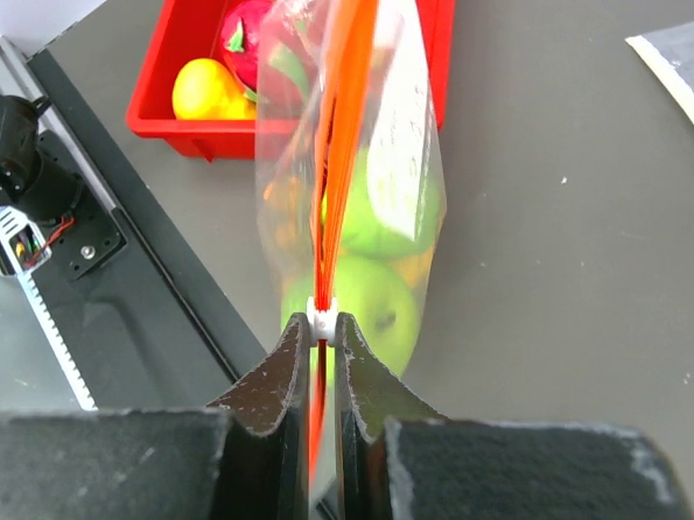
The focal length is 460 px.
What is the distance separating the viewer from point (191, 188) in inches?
18.86

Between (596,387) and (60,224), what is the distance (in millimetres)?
529

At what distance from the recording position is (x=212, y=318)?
0.433m

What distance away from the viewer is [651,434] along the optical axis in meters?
0.335

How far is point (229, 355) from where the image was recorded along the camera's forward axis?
0.419m

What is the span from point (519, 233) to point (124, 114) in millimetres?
458

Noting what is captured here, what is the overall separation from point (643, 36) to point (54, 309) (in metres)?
0.640

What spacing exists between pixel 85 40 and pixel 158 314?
407 mm

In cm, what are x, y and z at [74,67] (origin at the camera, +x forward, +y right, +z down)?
(57.4, -35.1, -24.9)

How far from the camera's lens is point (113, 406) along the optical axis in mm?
413

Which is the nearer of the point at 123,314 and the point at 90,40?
the point at 123,314

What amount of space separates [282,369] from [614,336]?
1.146 feet

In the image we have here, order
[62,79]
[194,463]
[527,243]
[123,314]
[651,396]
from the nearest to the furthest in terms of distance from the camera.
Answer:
[194,463], [651,396], [527,243], [123,314], [62,79]

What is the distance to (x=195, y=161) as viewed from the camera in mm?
489

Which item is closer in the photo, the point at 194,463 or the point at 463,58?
the point at 194,463

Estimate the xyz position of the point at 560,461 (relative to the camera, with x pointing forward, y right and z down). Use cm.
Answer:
(3.2, 1.5, 1.4)

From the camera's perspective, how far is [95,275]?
0.460 meters

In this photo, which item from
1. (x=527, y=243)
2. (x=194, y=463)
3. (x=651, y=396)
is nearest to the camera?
(x=194, y=463)

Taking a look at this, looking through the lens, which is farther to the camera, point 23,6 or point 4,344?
point 23,6

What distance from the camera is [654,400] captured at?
342 millimetres

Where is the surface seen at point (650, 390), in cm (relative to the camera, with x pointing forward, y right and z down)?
(34.5, 22.8, 9.8)

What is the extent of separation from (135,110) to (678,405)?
0.514 metres

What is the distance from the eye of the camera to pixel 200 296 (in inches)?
17.47
